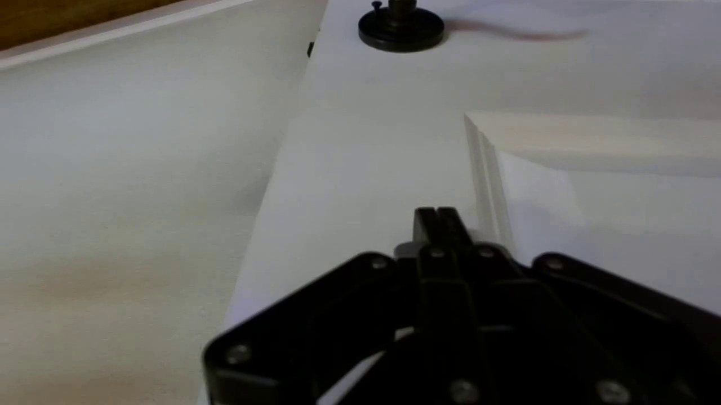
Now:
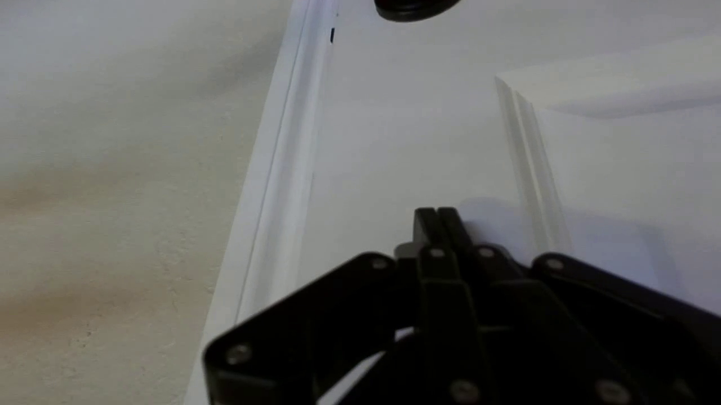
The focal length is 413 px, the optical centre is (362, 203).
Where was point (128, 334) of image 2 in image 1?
out of view
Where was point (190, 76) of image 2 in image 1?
[224, 190]
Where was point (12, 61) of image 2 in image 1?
[62, 147]
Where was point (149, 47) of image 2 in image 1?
[189, 155]
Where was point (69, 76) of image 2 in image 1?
[116, 171]
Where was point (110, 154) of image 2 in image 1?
[156, 255]
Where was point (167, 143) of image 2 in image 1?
[206, 251]
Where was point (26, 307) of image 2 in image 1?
[87, 388]
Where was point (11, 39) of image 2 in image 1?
[60, 123]
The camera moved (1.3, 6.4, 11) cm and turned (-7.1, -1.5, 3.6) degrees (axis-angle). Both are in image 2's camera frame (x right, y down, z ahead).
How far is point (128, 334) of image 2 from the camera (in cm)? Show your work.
Match in image 1: out of view, so can't triangulate
Depth ~ 27.2 cm
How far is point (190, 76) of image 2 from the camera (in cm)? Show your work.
Match in image 1: (224, 190)
Lens distortion: small
Corrected for the turn = (224, 190) rotated by (7.1, 1.5, -3.6) degrees = (232, 147)
Shift in y = 147 - 76 = 71 px
Pixels from centre = 147 - 203 = -56 px
Depth = (focal length * move down - pixels from centre * move ahead) / shift = (413 * 6.4 - (-56) * 11) / 71 = (2643.2 - (-616)) / 71 = 3259.2 / 71 = 45.9 cm
